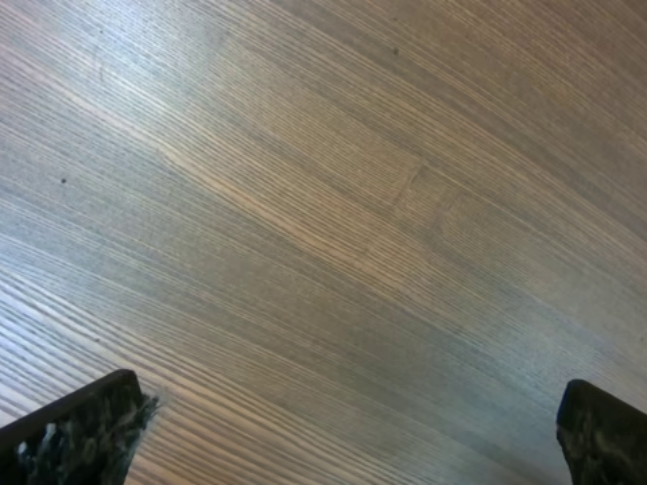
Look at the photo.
> Could you estimate how far the surface at 96,201 is from the camera? Round it.
About 32 cm
> What is the distance between the camera and the surface at 619,193? Round it.
About 34 cm
> I'm trying to tell which is farther from the camera, the surface at 471,74 or the surface at 24,458.
The surface at 471,74
> Give me the range from the camera to the surface at 10,113. Round it.
About 30 cm
